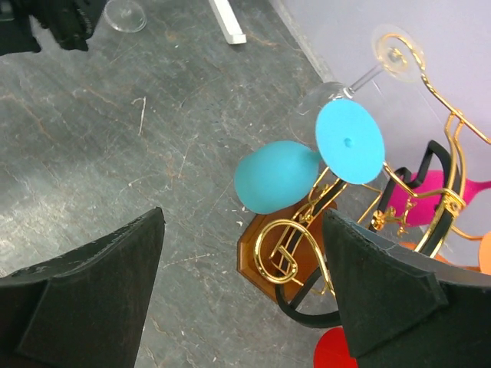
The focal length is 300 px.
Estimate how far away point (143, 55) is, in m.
0.499
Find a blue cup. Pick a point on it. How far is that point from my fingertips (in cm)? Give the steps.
Where the fingertips would meet: at (241, 218), depth ~ 14.9 cm
Blue cup: at (277, 175), depth ~ 31.8 cm
Ahead = object depth - fingertip depth = 31.8 - 14.9 = 16.9 cm
Right of the fingertips ~ 3.6 cm
Down from the fingertips ~ -2.6 cm
Distance = sqrt(ahead**2 + right**2 + down**2) = sqrt(16.9**2 + 3.6**2 + (-2.6)**2) = 17.5 cm
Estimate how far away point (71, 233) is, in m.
0.389
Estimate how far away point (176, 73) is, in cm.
51.4
